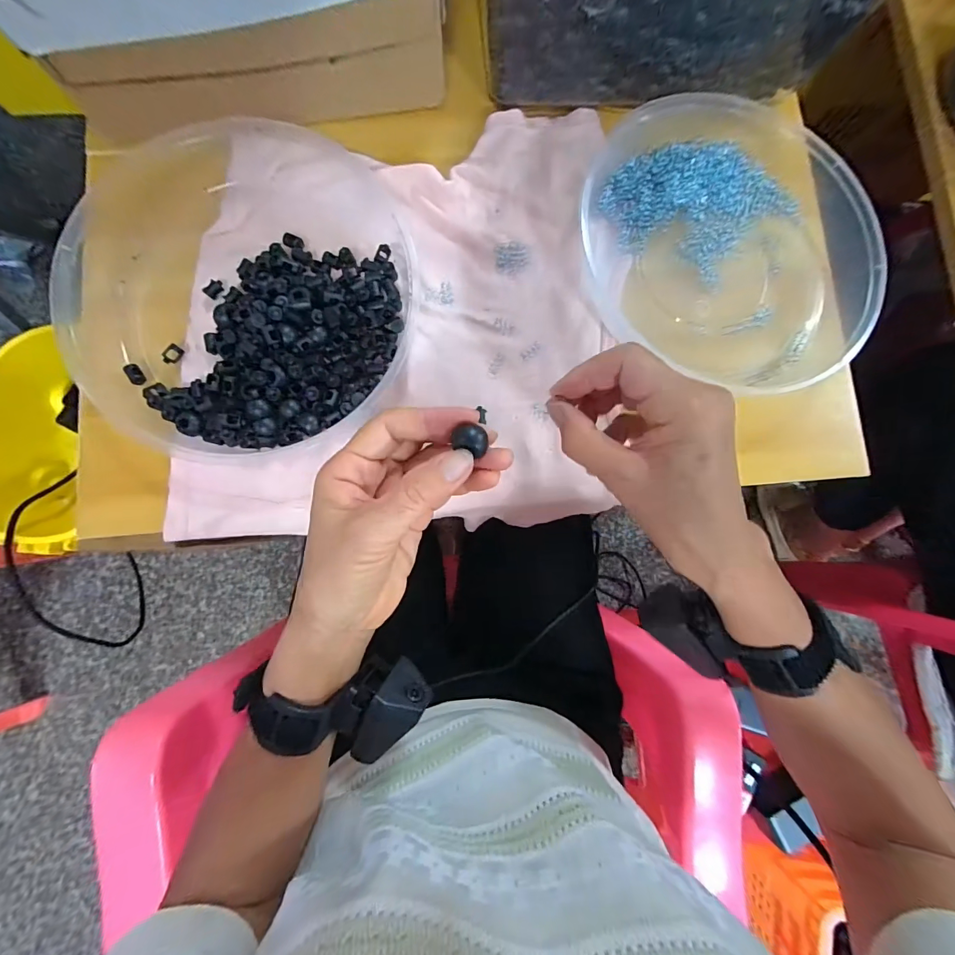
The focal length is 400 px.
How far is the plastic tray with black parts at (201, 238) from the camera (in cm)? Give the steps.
Edges: (49, 287), (412, 287)
Actual size ≈ 25.8 cm
Size in the image = 412 − 49 = 363 px
Distance from the camera = focal length × actual size / size in the image = 400 × 25.8 / 363 = 28.4 cm
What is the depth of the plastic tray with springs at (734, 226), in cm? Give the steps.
Edges: (581, 243), (883, 243)
Actual size ≈ 23.6 cm
Size in the image = 883 − 581 = 302 px
Distance from the camera = focal length × actual size / size in the image = 400 × 23.6 / 302 = 31.3 cm
